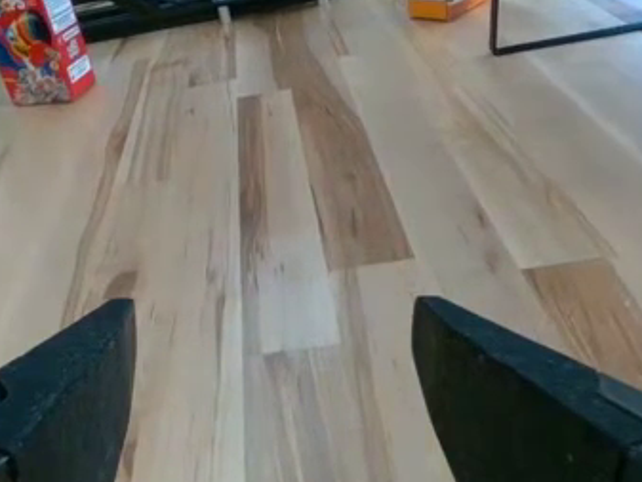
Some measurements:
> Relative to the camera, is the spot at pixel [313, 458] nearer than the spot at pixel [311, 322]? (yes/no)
yes
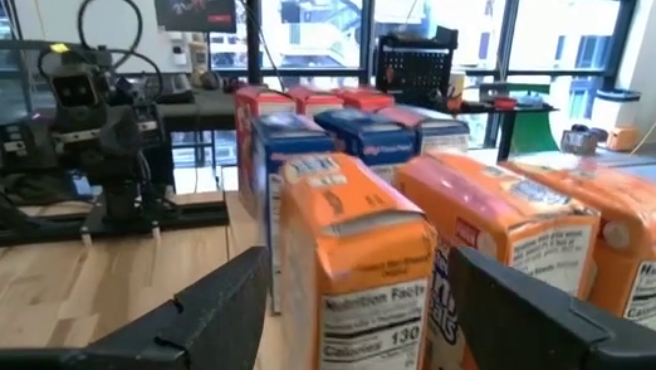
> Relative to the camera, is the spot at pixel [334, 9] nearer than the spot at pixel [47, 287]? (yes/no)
no
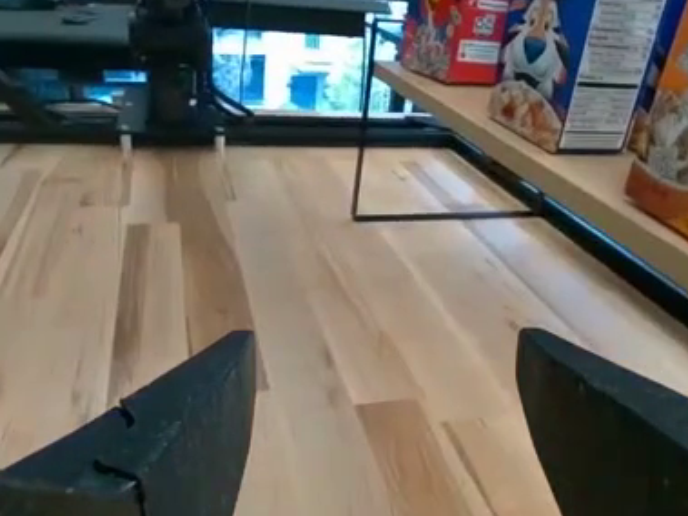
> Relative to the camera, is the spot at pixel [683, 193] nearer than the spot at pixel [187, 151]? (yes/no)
yes
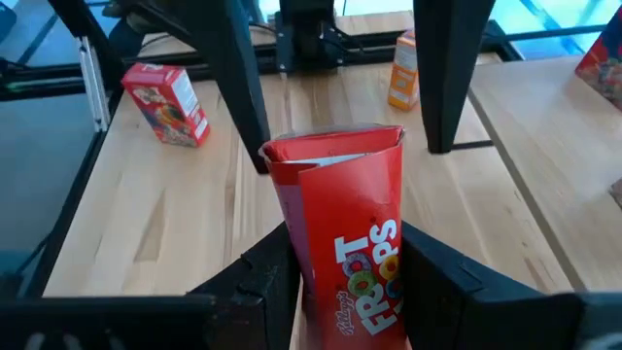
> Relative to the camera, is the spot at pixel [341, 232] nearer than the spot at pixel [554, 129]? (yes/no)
yes
